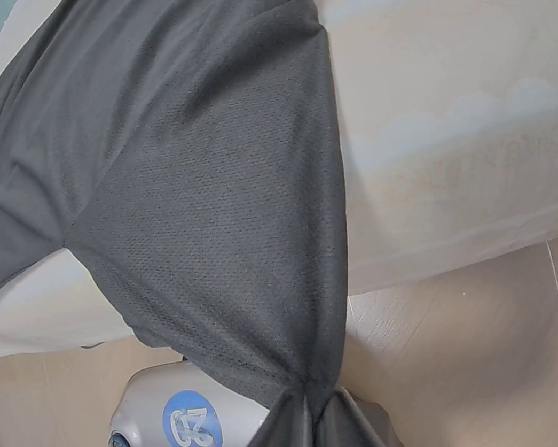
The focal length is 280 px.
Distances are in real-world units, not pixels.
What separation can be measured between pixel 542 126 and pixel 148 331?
20.0 centimetres

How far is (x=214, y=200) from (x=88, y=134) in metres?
0.127

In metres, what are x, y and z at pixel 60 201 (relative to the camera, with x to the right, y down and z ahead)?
(-0.152, -0.017, 0.166)

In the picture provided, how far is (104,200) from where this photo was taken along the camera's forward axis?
140 millimetres

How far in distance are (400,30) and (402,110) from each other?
0.144ft

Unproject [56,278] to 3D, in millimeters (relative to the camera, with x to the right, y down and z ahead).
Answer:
(-165, 37, 173)

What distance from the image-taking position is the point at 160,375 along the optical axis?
0.349m

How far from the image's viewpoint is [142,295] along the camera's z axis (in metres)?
0.122

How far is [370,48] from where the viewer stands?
108mm

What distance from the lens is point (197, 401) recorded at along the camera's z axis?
0.959ft

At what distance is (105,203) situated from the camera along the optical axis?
139 mm

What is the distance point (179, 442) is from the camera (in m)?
0.283

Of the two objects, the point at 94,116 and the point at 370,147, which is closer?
the point at 370,147

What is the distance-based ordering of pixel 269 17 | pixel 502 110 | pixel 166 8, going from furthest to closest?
1. pixel 166 8
2. pixel 269 17
3. pixel 502 110

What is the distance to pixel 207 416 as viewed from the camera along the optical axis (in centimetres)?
27.7

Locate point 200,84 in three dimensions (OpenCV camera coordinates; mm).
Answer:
(-36, -62, 117)

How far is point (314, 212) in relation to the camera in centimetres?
10.3

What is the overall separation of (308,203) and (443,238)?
0.077m

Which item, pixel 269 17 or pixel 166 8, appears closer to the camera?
pixel 269 17

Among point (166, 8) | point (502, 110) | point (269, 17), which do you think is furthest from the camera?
point (166, 8)

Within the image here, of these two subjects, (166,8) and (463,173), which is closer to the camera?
(463,173)

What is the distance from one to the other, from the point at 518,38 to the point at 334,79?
0.292 feet

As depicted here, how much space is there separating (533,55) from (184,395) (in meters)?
0.435
